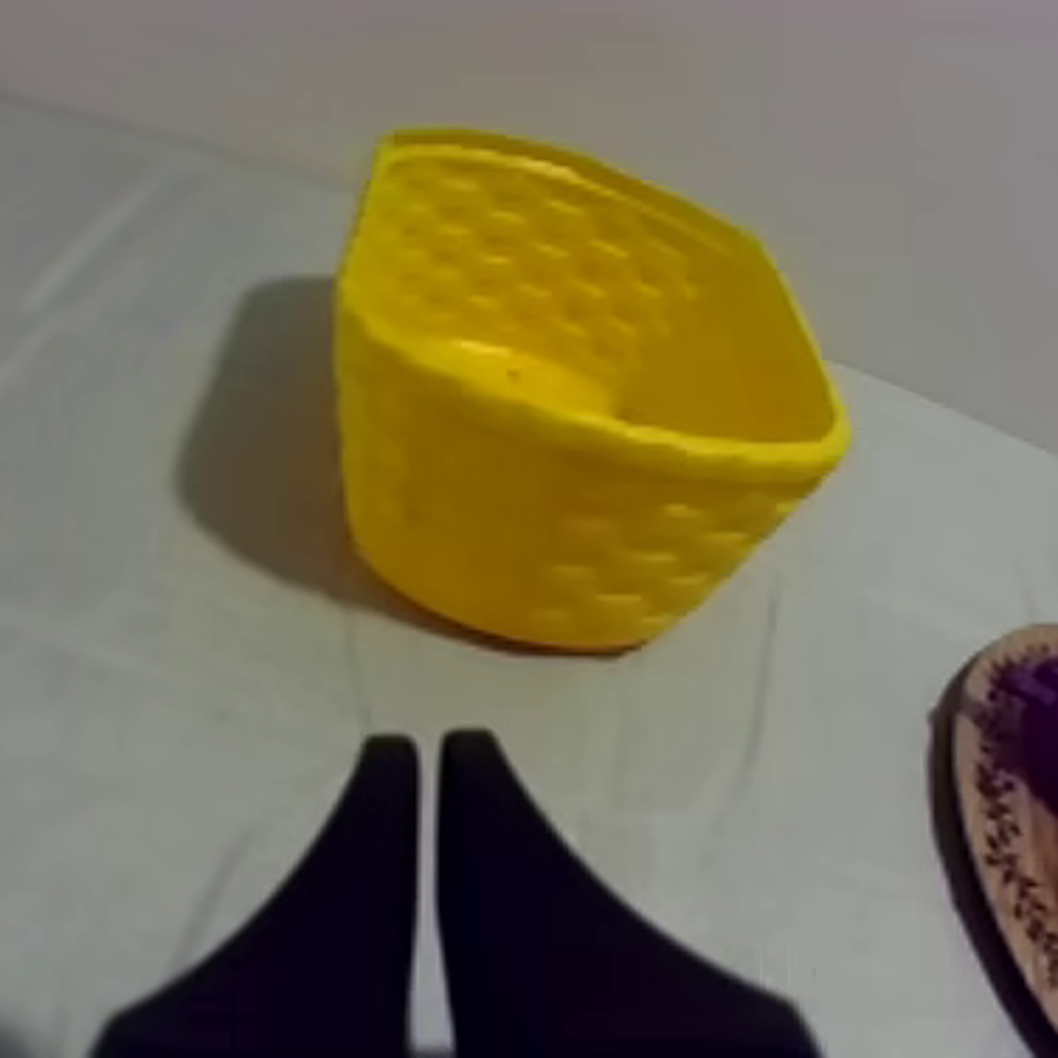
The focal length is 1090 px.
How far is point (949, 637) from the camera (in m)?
0.493
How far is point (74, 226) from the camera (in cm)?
55.9
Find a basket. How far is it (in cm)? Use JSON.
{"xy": [609, 350], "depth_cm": 54.5}
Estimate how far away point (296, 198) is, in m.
0.653
